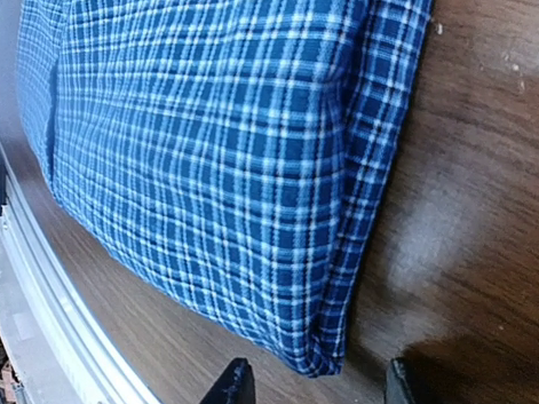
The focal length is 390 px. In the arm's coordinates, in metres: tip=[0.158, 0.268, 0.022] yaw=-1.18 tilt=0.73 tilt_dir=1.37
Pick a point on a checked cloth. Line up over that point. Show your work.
Checked cloth: at (220, 48)
Spot straight below the gripper: (327, 374)
Offset right in the picture: about -0.013 m
Offset up in the picture: about 0.083 m
Picture right, in the arm's axes = (cos(yaw), sin(yaw)) = (cos(-1.18), sin(-1.18)) = (0.381, -0.925)
Picture up, in the arm's axes = (-sin(yaw), cos(yaw)) = (0.925, 0.381)
Move = offset right * picture right + offset up * picture up = -0.013 * (0.381, -0.925) + 0.083 * (0.925, 0.381) = (0.072, 0.044) m
New position = tip + move = (0.158, 0.268) + (0.072, 0.044) = (0.230, 0.312) m
Distance to move = sqrt(0.072^2 + 0.044^2) = 0.084 m
Lined up before moving (within 0.02 m)? 0.084 >= 0.02, so no
